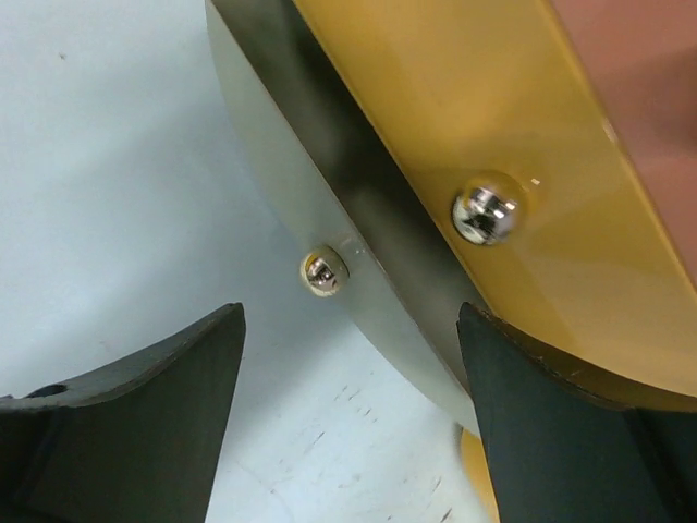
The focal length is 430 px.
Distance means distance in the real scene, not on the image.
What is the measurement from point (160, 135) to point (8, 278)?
9.8 centimetres

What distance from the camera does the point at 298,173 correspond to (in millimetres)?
173

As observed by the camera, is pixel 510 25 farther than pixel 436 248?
No

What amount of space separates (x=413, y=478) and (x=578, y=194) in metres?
0.219

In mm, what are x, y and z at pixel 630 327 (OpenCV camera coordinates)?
(83, 19, 126)

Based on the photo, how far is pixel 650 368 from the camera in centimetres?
13.1

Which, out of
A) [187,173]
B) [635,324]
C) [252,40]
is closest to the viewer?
[635,324]

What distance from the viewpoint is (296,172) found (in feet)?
0.572

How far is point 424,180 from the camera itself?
0.154 meters

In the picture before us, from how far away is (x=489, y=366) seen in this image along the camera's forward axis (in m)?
0.117

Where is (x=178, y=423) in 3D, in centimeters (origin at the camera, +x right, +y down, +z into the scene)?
(-3.9, 3.5, 9.4)

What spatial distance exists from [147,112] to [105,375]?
17.8cm

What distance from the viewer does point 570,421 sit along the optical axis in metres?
0.073

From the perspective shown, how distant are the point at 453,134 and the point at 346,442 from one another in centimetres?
19.2

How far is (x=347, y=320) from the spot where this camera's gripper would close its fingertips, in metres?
0.108

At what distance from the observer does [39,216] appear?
7.84 inches

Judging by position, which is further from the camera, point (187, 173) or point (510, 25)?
point (187, 173)

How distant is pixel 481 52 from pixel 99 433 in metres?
0.117

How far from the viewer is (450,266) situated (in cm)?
17.8

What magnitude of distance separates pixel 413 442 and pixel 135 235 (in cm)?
20.3

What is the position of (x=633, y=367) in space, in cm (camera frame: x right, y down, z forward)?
(9.0, 3.3, 13.6)

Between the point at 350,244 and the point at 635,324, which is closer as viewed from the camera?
the point at 635,324

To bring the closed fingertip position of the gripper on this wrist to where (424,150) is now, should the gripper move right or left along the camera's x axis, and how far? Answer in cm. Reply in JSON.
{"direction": "right", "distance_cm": 2.5}

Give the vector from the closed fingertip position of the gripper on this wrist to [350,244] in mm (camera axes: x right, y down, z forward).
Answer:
(0, -25, 24)

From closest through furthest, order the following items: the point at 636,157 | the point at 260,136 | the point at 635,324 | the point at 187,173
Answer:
the point at 636,157, the point at 635,324, the point at 260,136, the point at 187,173

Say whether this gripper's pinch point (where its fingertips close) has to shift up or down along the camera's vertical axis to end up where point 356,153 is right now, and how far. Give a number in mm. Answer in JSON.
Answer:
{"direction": "up", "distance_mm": 60}

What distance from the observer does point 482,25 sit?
0.341 feet
